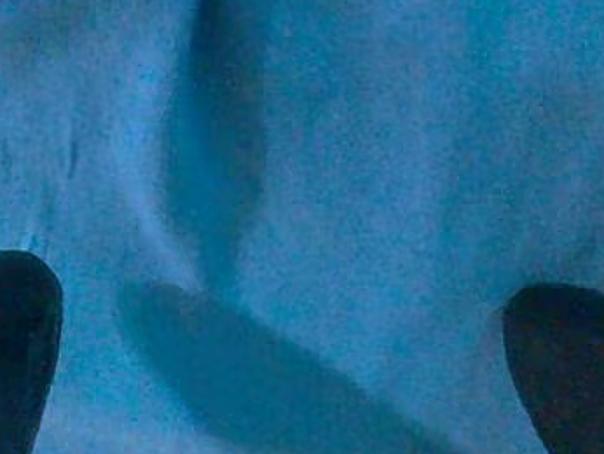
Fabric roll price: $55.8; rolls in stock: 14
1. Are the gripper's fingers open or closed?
Open, spread apart
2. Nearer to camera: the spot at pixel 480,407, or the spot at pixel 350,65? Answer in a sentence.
Checking the spot at pixel 480,407 against the spot at pixel 350,65, the one with less depth is the spot at pixel 350,65.
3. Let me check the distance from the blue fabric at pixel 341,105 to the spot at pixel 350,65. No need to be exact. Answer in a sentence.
As the crow flies, the blue fabric at pixel 341,105 to the spot at pixel 350,65 is 6 mm.
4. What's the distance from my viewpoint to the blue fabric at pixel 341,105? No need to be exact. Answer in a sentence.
Seen from the camera, the blue fabric at pixel 341,105 lies at a depth of 96 mm.
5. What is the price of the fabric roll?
$55.8
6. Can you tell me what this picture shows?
A close view of a wrinkled blue cloth-like surface with soft shadows across it, and two dark rounded gripper fingertips at the lower left and lower right edges.
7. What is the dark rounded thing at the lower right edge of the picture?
It looks like one of the gripper's fingers.
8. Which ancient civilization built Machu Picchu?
Machu Picchu was built by the Inca in the fifteenth century.
